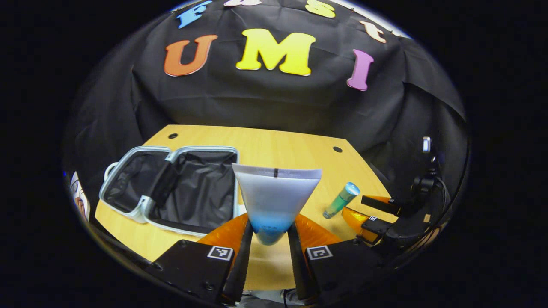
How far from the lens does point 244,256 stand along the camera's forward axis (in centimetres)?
6.5

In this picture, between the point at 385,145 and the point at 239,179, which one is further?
the point at 385,145

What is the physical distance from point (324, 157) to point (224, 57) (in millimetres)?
713

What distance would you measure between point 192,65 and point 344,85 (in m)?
0.80

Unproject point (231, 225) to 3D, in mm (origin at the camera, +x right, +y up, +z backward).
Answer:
(-38, -70, -106)

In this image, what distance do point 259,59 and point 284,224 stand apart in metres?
0.68

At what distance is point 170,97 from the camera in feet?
1.71

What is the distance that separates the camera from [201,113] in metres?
0.62

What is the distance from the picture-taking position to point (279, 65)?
0.50 meters

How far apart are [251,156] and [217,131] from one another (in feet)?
0.88

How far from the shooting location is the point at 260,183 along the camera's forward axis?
0.07 metres

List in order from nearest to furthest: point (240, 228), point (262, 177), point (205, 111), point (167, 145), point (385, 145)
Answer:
point (262, 177)
point (240, 228)
point (167, 145)
point (205, 111)
point (385, 145)

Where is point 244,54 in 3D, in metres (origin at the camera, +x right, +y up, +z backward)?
(-0.133, 0.532, -0.448)

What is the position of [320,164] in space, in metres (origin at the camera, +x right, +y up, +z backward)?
(0.190, -0.033, -0.535)

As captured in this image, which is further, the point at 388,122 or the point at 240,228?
the point at 388,122

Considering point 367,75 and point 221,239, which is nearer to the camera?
point 221,239

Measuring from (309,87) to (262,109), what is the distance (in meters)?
0.27

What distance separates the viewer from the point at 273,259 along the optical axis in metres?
0.22

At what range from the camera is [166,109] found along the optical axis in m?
0.56

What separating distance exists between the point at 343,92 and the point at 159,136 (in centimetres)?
100.2

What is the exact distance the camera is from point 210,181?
0.36 m

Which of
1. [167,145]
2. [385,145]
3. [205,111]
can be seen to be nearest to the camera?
[167,145]

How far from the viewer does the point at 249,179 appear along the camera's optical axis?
0.242 ft
